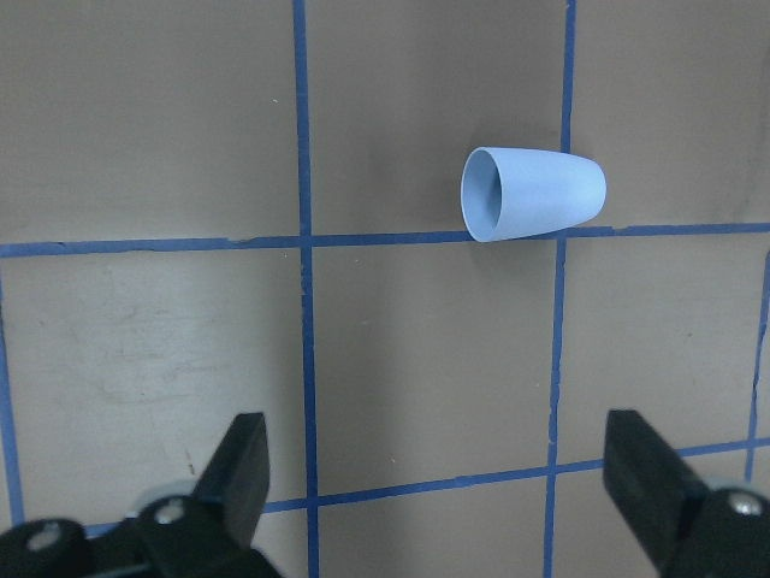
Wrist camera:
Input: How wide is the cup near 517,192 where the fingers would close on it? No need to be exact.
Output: 7 centimetres
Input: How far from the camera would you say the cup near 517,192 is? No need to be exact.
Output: 43 centimetres
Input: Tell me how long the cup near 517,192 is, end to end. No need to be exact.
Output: 12 centimetres
